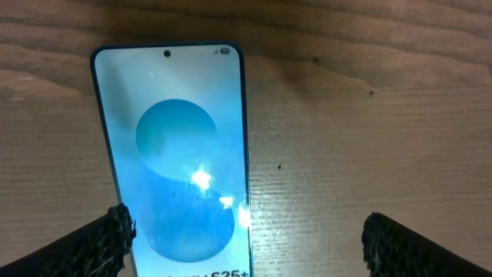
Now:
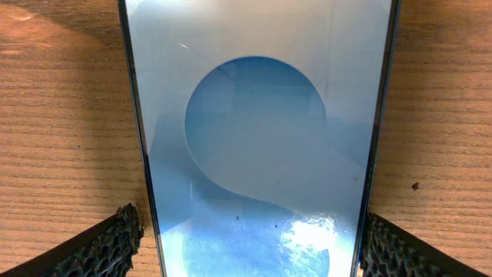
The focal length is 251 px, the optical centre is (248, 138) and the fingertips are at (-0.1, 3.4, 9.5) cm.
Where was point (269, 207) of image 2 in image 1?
[192, 186]
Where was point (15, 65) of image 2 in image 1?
[20, 107]
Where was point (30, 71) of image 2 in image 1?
[30, 110]
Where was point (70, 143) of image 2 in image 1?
[56, 156]
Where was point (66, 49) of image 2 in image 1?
[55, 96]
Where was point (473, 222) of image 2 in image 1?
[316, 186]
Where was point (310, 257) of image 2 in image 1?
[222, 216]
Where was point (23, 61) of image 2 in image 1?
[25, 104]
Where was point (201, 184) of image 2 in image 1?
[150, 174]
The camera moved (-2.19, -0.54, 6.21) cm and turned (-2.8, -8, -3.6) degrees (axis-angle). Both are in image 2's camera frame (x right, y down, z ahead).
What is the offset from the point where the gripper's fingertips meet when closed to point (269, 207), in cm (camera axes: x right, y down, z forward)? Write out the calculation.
Same point in image 1: (192, 186)
Lens distortion: small
Without the rotation = (192, 186) rotated by (2.8, 8, 3.6) degrees = (226, 170)
Disparity in x = 226 - 269 = -43 px
Pixels from centre = 226 - 248 = -22 px
Depth = (focal length × move right - pixels from centre × move ahead) / disparity = (251 × (-2.19) - (-22) × 6.21) / (-43) = (-549.69 - (-136.62)) / (-43) = -413.07 / (-43) = 9.6 cm
Right of the camera = (x - centre x) × depth / focal length = (269 - 248) × 9.6 / 251 = 0.8 cm
Down from the camera = (y - centre y) × depth / focal length = (207 - 138) × 9.6 / 251 = 2.6 cm
Offset = (right, down, depth) - fingertips = (0.8, 2.6, 9.6) - (-0.1, 3.4, 9.5) = (0.9, -0.8, 0.1) cm
Between the fingers? yes
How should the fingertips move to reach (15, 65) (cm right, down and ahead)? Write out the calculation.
Same point in image 1: (20, 107)
Lens distortion: small
Without the rotation = (20, 107) rotated by (2.8, 8, 3.6) degrees = (78, 86)
Disparity in x = 78 - 15 = 63 px
Pixels from centre = 78 - 248 = -170 px
Depth = (focal length × move right - pixels from centre × move ahead) / disparity = (251 × (-2.19) - (-170) × 6.21) / 63 = (-549.69 - (-1055.7)) / 63 = 506.01 / 63 = 8.0 cm
Right of the camera = (x - centre x) × depth / focal length = (15 - 248) × 8.0 / 251 = -7.4 cm
Down from the camera = (y - centre y) × depth / focal length = (65 - 138) × 8.0 / 251 = -2.3 cm
Offset = (right, down, depth) - fingertips = (-7.4, -2.3, 8.0) - (-0.1, 3.4, 9.5) = (-7.3, -5.7, -1.5) cm
Between the fingers? no
